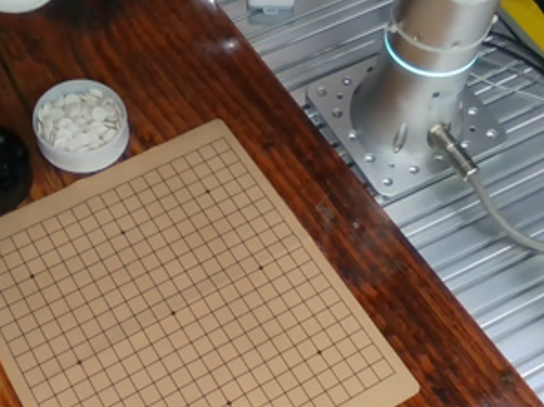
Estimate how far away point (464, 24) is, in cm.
99.7
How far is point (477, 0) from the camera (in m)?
0.966
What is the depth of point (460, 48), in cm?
103.4
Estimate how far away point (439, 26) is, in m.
1.004
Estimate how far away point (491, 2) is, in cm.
97.9
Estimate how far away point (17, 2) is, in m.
0.776
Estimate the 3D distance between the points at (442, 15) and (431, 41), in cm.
4.3
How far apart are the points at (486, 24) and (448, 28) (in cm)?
5.3
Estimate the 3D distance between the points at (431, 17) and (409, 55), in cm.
7.3
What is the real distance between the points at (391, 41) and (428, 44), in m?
0.064
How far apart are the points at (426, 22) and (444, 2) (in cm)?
4.1
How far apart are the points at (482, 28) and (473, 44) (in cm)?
2.6
